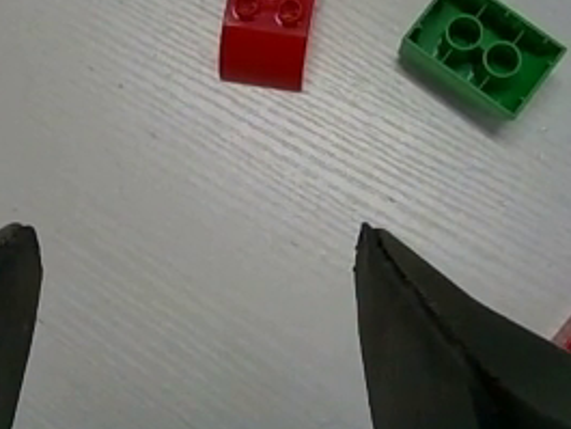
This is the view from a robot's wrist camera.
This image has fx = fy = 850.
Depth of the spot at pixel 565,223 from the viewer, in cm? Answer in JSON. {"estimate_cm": 31.1}
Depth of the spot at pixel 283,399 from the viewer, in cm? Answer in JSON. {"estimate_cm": 30.8}
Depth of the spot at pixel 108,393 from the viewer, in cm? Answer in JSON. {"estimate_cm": 31.0}
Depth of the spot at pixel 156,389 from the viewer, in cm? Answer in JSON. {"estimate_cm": 31.0}
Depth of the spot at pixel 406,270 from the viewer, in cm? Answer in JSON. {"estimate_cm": 12.4}
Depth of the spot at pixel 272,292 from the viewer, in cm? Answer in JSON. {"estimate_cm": 31.2}
